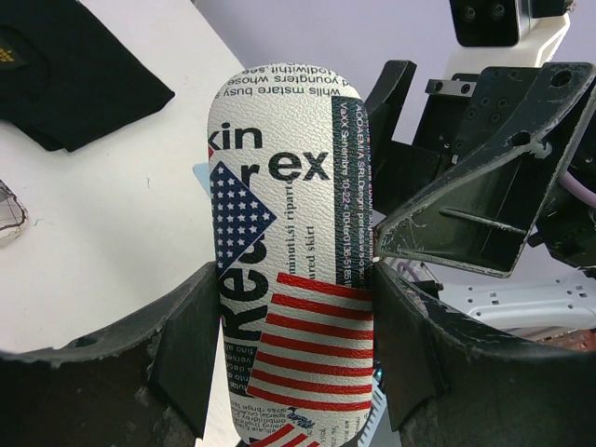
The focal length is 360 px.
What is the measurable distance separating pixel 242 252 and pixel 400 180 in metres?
0.14

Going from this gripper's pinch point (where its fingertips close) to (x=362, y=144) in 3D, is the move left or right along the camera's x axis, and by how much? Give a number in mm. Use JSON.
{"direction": "right", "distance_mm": 23}

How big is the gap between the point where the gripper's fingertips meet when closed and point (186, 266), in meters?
0.33

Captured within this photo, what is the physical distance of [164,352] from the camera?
82 mm

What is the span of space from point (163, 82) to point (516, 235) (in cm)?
57.5

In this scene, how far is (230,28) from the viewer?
80.1 centimetres

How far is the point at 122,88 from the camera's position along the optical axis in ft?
1.62

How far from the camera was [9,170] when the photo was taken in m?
0.37

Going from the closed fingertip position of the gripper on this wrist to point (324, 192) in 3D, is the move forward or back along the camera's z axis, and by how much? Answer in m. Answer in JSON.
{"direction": "back", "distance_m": 0.024}

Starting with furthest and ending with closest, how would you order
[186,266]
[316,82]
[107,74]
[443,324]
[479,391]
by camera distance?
1. [107,74]
2. [186,266]
3. [316,82]
4. [443,324]
5. [479,391]

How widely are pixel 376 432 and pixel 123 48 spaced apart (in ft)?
2.14

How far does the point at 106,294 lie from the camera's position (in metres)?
0.37

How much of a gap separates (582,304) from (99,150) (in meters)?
0.62

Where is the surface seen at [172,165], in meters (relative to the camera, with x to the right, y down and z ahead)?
(-0.184, -0.081, 0.508)

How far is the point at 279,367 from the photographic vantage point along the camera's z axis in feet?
0.44

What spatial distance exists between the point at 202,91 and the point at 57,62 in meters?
0.23

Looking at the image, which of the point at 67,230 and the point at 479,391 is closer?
the point at 479,391

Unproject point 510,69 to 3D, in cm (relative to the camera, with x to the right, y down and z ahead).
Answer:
(10.7, -7.9, 18.5)

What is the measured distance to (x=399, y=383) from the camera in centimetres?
10.8

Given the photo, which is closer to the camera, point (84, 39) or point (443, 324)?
point (443, 324)

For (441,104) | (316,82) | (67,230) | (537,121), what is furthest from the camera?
(67,230)

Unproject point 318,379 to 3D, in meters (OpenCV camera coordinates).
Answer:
(0.005, 0.059, 0.137)

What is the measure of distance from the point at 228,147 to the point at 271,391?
0.298 ft

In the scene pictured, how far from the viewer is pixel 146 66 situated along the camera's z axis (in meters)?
0.58

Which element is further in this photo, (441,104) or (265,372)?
(441,104)

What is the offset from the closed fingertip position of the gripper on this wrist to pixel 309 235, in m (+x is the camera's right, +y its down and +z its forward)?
(0.004, -0.015, -0.023)

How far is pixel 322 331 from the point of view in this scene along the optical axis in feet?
0.43
